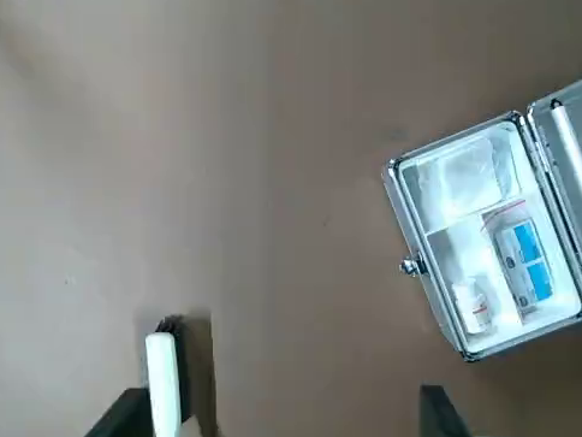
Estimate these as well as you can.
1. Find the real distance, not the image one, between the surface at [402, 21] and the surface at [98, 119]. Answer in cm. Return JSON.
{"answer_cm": 44.2}
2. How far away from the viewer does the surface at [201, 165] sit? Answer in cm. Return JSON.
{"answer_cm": 65.8}
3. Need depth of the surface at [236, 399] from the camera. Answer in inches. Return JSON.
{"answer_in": 26.2}
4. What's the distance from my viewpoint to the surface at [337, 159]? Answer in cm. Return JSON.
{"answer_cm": 64.0}
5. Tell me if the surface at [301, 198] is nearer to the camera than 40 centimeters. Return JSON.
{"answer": false}
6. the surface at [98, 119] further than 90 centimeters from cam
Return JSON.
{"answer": false}
